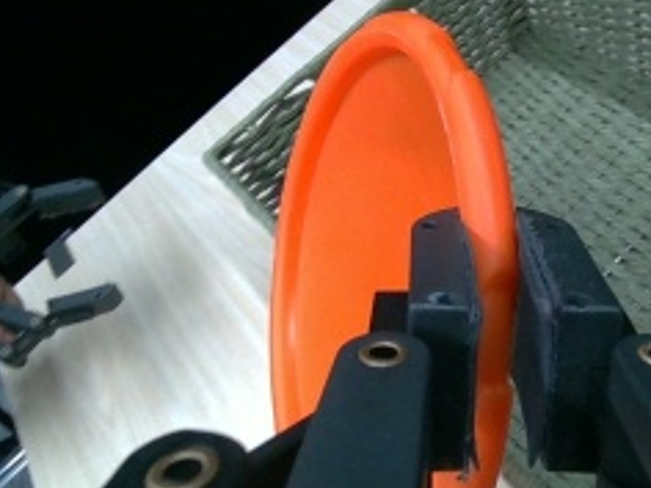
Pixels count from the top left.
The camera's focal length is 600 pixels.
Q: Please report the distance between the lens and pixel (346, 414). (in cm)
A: approximately 6.3 cm
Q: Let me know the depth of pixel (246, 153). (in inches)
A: approximately 15.3 in
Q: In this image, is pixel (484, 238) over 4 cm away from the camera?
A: yes
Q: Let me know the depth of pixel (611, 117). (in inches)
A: approximately 15.0 in
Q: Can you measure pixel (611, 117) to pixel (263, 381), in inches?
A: approximately 11.7 in
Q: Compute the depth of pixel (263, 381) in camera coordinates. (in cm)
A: approximately 42.3 cm
